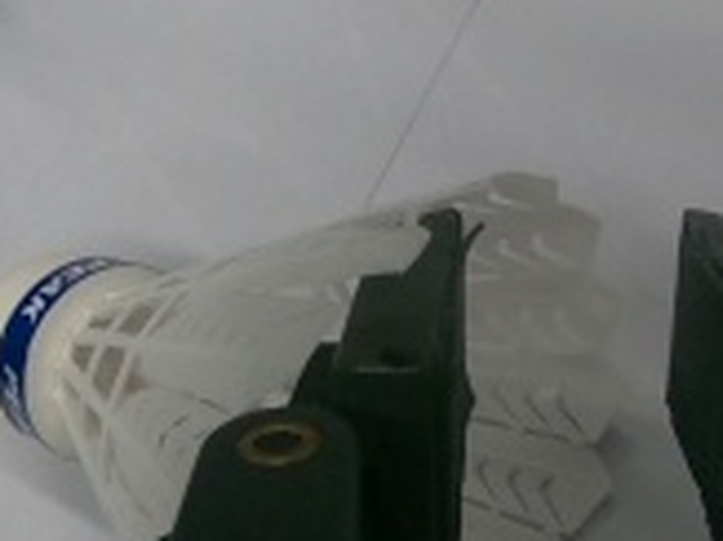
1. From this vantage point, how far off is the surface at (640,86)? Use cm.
Depth: 13.9cm.
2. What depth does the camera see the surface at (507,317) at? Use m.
Maybe 0.113m.
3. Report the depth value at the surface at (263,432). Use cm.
7.5cm, roughly.
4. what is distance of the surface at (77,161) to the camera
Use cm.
It's 16.1cm away.
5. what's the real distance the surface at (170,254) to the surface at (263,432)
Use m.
Somewhere around 0.080m.
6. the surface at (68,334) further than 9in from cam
no
